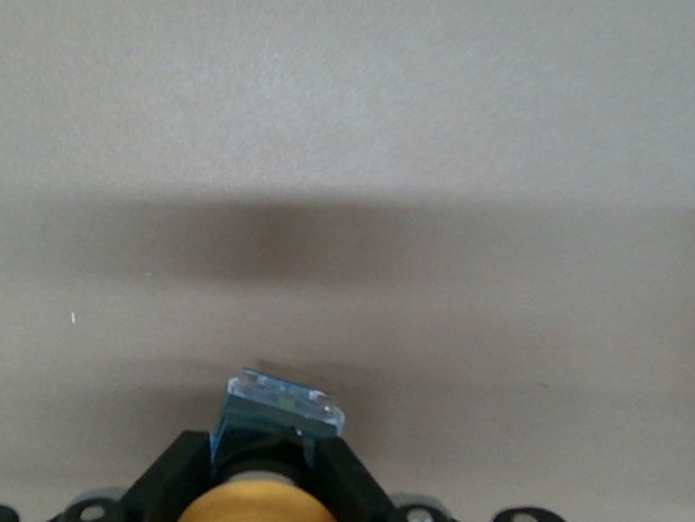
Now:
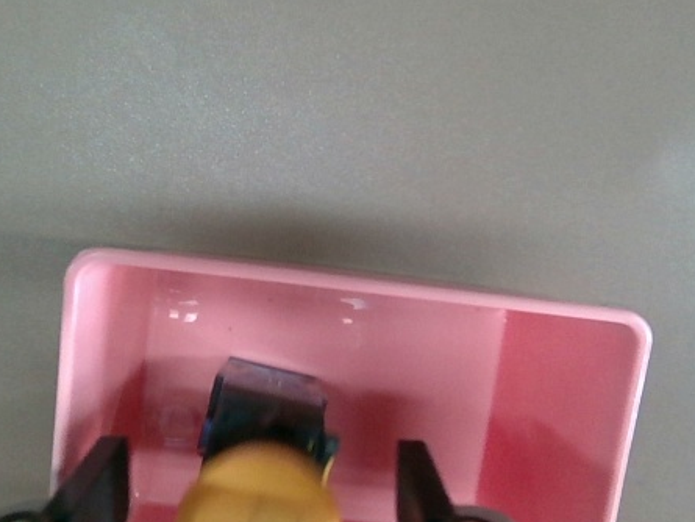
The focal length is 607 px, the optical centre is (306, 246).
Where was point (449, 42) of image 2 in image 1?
out of view
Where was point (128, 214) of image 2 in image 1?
out of view
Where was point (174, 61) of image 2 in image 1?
out of view
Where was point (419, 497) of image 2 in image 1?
on the gripper
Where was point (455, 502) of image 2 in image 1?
on the gripper
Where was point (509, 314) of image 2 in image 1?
out of view
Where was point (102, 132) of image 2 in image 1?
out of view
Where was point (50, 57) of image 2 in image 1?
out of view
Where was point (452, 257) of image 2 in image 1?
out of view
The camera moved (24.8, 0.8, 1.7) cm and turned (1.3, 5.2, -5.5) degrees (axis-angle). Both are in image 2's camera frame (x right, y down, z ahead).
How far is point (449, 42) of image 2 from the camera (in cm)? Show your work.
In image 1: out of view, so can't triangulate
Depth by eye: about 21.1 cm
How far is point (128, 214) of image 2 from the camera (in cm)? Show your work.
In image 1: out of view, so can't triangulate
Depth by eye: about 20.9 cm
